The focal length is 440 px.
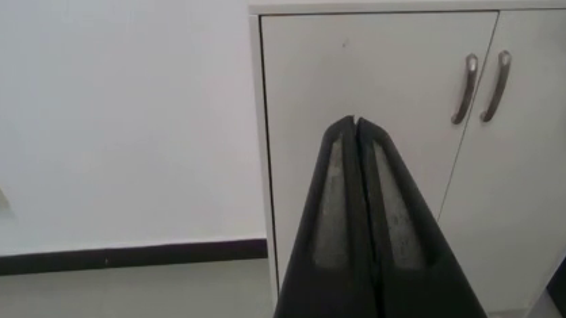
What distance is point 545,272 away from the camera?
747 mm

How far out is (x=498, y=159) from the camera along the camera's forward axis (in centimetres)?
55.5

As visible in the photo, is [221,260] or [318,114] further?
[221,260]

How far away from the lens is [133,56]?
73.8 cm

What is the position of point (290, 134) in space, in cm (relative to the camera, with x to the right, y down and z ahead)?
(0.9, -2.7, 49.8)

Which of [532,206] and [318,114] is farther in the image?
[532,206]

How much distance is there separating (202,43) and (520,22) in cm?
47.9

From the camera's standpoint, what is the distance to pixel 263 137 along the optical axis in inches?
19.13

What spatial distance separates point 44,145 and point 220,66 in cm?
36.7

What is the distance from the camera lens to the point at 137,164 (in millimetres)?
888

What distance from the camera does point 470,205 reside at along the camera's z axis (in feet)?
2.015

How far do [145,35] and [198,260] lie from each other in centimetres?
56.6

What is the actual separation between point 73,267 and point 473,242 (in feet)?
2.884

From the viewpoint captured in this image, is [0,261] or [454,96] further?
[0,261]

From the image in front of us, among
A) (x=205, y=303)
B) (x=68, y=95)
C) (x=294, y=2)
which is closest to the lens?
(x=294, y=2)

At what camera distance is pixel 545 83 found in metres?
0.481

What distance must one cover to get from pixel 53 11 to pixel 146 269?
2.041ft

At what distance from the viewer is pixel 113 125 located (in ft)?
2.709

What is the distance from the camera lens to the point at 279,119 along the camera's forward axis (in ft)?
1.581

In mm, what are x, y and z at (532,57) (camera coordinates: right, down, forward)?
(271, -110, 457)

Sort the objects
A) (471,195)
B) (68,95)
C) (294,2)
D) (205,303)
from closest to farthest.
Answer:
(294,2) < (471,195) < (68,95) < (205,303)

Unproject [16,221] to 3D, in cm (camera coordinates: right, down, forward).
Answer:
(-55.2, 12.9, 97.2)

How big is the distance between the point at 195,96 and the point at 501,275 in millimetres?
620
